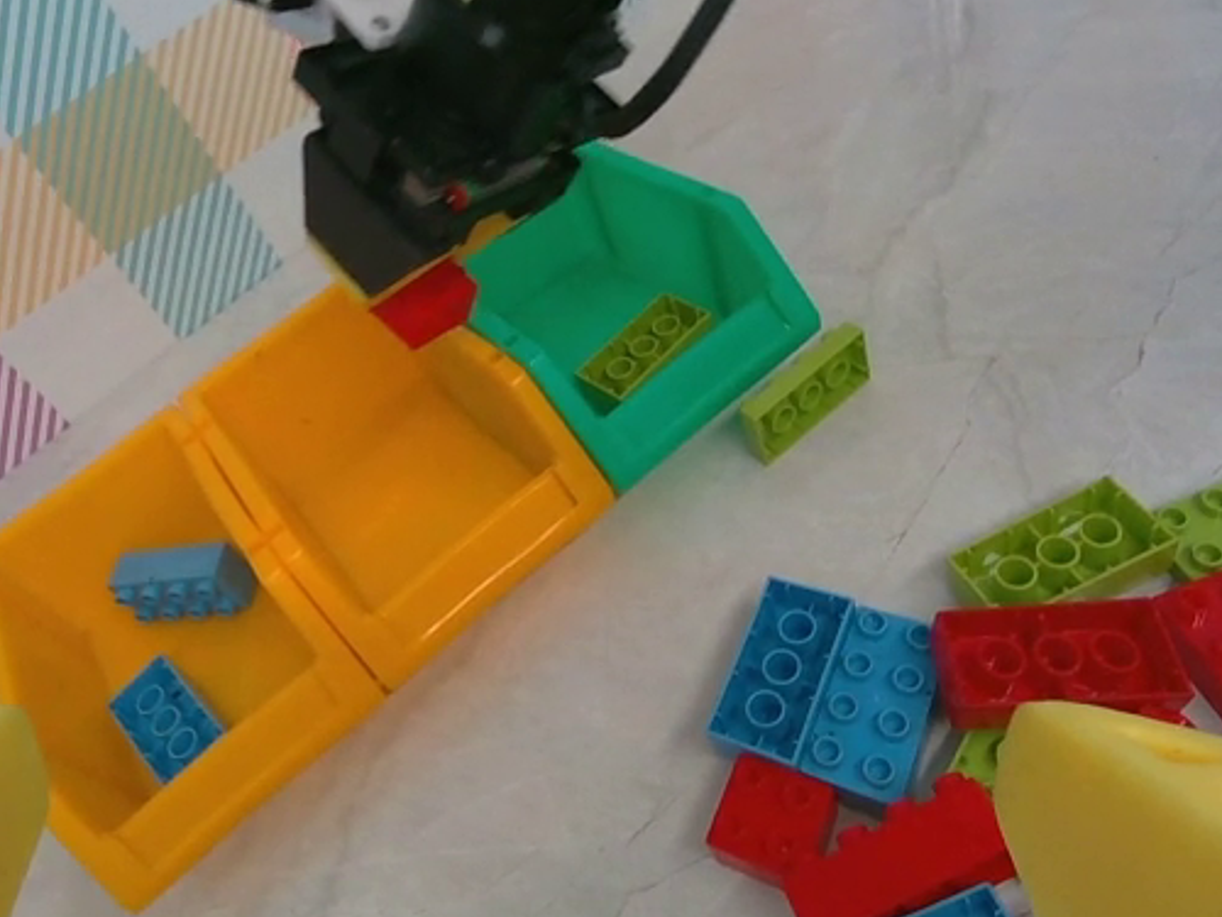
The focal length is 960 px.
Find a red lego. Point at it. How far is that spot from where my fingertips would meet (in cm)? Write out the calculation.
Where the fingertips would meet: pixel (519, 757), depth ~ 9.3 cm
Red lego: pixel (1098, 654), depth ~ 29.0 cm
Ahead = object depth - fingertip depth = 29.0 - 9.3 = 19.7 cm
Right of the fingertips ~ 17.8 cm
Down from the fingertips ~ 4.4 cm
Distance = sqrt(ahead**2 + right**2 + down**2) = sqrt(19.7**2 + 17.8**2 + 4.4**2) = 26.9 cm
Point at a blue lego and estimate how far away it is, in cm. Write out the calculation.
Position in the image: (160, 710)
Edge pixels: (135, 744), (193, 692)
Size in pixels = sqrt((193 - 135)**2 + (744 - 692)**2) = 78 px
Actual size ~ 3.2 cm
Depth = focal length * actual size / size in pixels = 960 * 3.2 / 78 = 39.4 cm
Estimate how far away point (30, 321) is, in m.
0.586
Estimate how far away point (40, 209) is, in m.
0.562
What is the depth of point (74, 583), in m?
0.464
